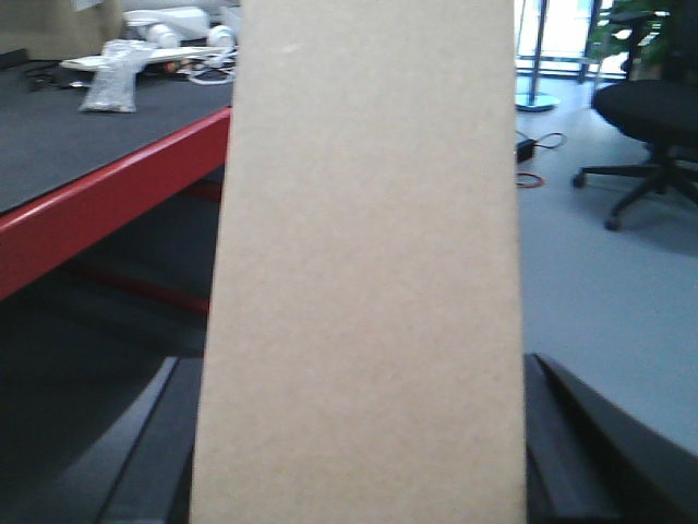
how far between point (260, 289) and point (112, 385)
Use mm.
1620mm

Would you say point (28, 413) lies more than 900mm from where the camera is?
yep

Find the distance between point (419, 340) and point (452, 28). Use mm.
52mm

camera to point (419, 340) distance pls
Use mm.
80mm

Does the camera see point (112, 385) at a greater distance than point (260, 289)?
yep

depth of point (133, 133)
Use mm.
1029mm

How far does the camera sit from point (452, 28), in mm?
92mm

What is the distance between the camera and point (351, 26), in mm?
92mm

